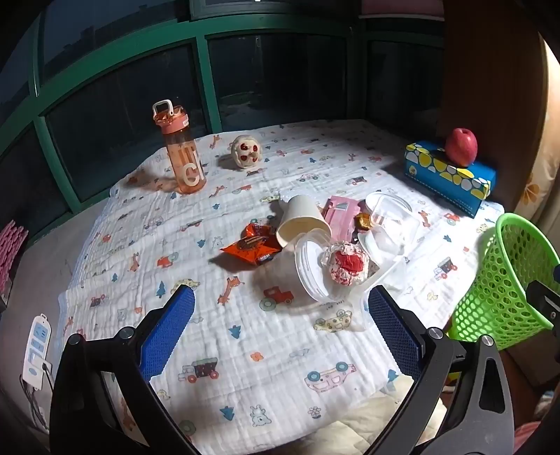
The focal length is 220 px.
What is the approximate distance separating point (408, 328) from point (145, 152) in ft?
2.584

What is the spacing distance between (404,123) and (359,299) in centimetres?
76.5

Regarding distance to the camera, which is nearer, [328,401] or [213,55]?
[328,401]

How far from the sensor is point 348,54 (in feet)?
2.162

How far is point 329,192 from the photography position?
447 millimetres

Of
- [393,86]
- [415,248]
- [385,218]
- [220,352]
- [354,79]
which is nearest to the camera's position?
[220,352]

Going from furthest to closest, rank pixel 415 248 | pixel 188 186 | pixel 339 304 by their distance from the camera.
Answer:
pixel 188 186, pixel 415 248, pixel 339 304

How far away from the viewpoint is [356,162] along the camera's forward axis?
1.776 feet

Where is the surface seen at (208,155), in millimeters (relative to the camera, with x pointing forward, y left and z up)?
(649, 239, 229)

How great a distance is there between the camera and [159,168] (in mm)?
612

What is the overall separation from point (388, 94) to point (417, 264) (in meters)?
0.758

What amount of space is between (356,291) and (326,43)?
87.3cm

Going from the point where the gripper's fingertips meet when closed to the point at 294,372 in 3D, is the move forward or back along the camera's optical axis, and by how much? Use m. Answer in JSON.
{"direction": "forward", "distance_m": 0.067}

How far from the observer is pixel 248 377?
19.8cm

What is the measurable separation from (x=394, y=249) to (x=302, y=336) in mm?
199

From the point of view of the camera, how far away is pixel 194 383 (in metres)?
0.189

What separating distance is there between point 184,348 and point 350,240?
0.936ft

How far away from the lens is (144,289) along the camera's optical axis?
29.4 centimetres

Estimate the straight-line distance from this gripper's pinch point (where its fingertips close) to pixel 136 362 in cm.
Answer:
9.5

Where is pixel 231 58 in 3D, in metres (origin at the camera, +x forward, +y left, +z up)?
(0.530, 0.162, 0.542)

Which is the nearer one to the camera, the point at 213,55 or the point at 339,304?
the point at 339,304

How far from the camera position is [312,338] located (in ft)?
0.750

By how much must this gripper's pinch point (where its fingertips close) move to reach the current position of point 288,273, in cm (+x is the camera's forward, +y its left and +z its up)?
(13.6, -0.9, -2.5)

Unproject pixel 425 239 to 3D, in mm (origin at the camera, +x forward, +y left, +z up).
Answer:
(316, -251, -24)

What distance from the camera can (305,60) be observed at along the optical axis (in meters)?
0.628

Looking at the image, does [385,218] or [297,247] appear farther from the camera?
[385,218]

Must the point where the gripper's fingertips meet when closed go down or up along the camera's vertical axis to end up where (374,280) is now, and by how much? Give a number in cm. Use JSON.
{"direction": "down", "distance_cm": 2.8}
